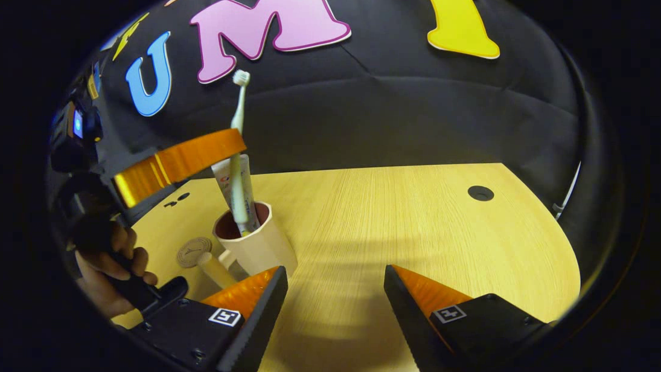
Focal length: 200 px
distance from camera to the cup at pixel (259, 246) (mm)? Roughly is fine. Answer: Roughly 172 mm.
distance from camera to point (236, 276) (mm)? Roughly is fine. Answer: Roughly 231 mm.
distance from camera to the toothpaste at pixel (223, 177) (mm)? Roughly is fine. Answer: Roughly 179 mm.
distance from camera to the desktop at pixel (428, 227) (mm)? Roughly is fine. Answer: Roughly 247 mm.
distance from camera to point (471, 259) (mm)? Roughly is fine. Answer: Roughly 175 mm.
